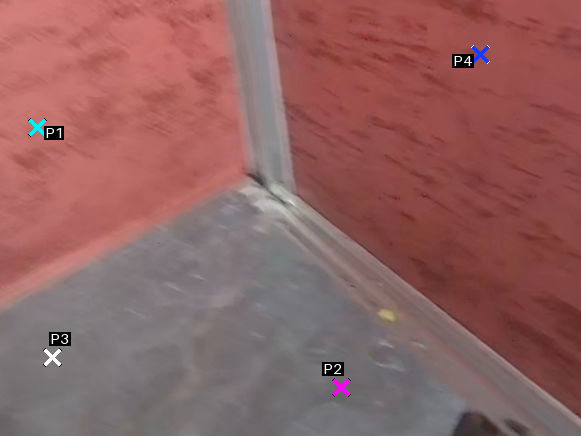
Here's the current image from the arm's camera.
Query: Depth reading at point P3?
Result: The camera sees point P3 at a depth of 45.4 cm.
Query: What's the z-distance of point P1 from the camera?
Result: The range from the camera to point P1 is 47.2 cm.
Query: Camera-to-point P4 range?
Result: Point P4 is at a depth of 36.7 cm.
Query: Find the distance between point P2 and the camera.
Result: From the lens, point P2 is about 42.3 cm away.
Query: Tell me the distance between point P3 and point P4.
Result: A straight line from point P3 to point P4 would be 39.4 cm long.
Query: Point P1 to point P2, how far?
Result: As the crow flies, point P1 to point P2 is 33.2 cm.
